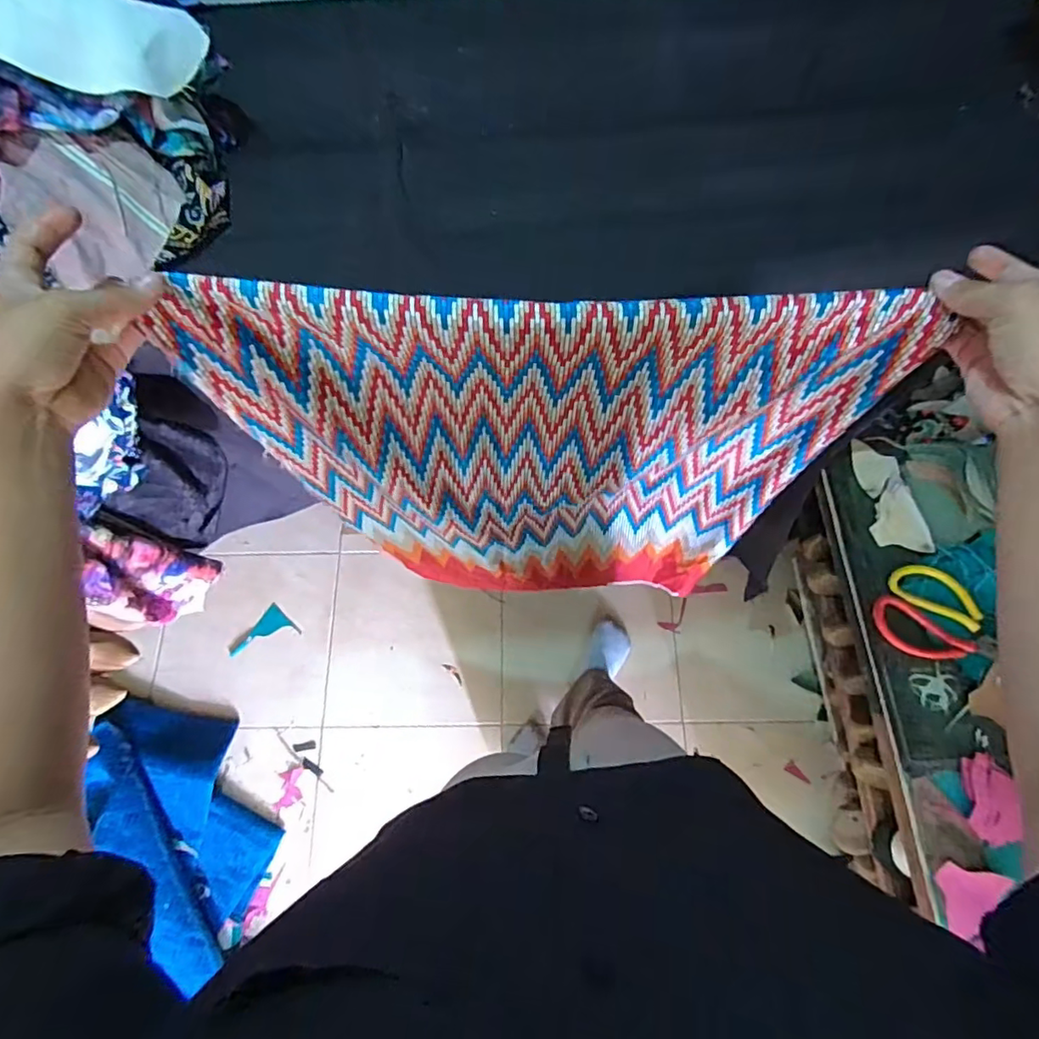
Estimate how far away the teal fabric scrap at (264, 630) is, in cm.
129.2
